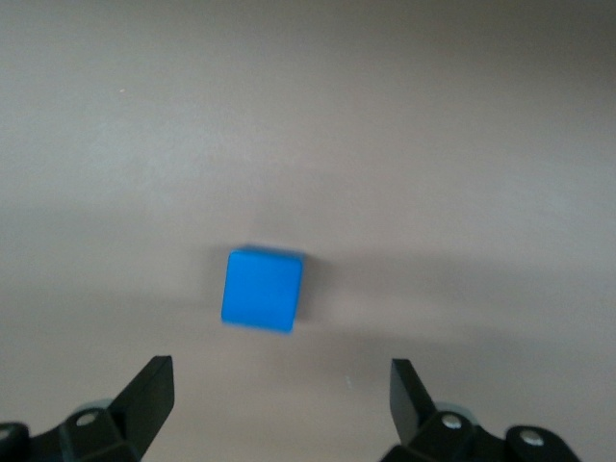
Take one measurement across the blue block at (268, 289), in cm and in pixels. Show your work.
True size: about 4.9 cm
Opposite edges: (226, 284), (298, 293)
Apparent size = sqrt((298 - 226)^2 + (293 - 284)^2) = 73 px
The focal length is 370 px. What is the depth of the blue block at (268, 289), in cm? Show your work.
Depth = focal length * true size / apparent size = 370 * 4.9 / 73 = 24.8 cm
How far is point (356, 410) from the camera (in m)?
0.302
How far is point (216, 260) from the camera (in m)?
0.295
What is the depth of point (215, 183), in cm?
29.1
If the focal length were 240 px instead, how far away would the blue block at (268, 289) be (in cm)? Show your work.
Depth = focal length * true size / apparent size = 240 * 4.9 / 73 = 16.1 cm
